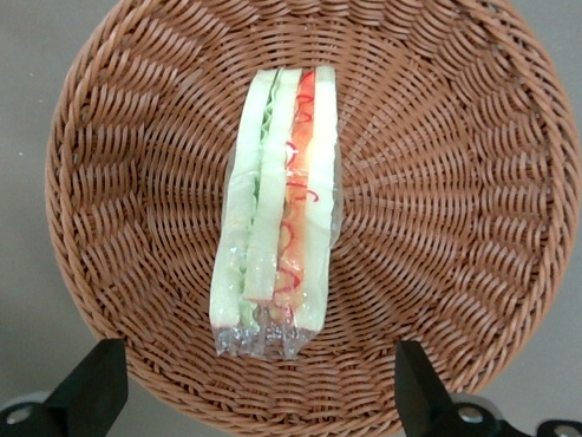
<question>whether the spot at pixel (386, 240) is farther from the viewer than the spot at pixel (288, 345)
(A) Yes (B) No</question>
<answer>A</answer>
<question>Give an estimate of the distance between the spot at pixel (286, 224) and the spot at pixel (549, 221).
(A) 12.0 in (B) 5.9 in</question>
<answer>B</answer>
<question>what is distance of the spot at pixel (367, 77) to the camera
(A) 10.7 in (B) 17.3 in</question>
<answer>A</answer>
